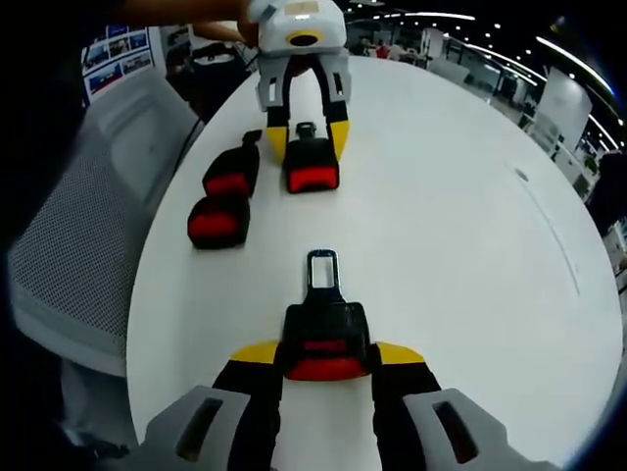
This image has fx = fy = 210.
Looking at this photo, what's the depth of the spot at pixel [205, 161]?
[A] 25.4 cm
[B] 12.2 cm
A
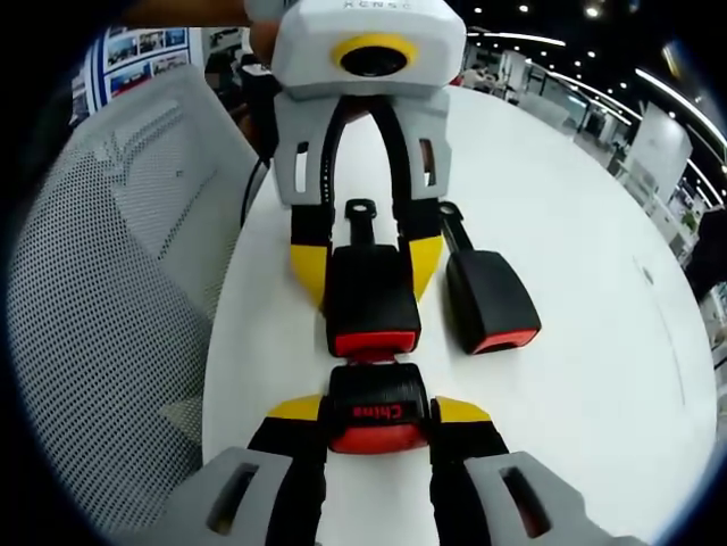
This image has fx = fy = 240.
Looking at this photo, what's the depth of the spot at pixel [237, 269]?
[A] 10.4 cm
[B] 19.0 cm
B
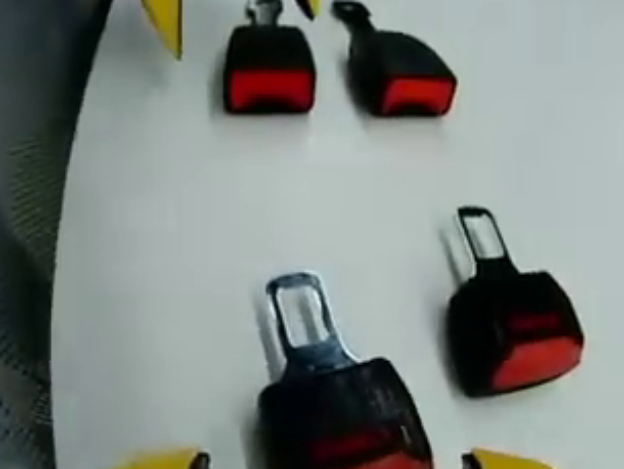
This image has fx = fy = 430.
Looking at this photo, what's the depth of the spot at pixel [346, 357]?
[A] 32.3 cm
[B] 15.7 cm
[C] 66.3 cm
B
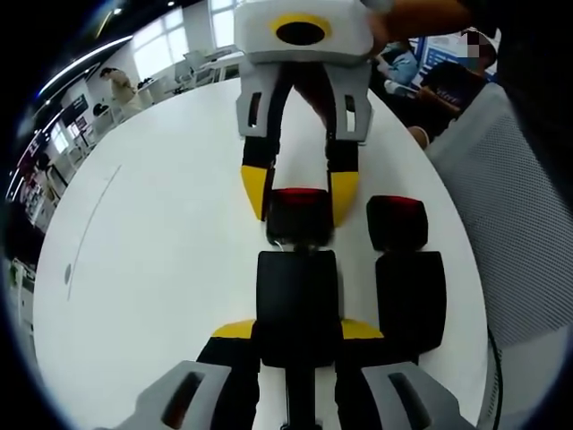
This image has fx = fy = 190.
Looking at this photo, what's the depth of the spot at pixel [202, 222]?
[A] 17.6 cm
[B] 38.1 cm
A
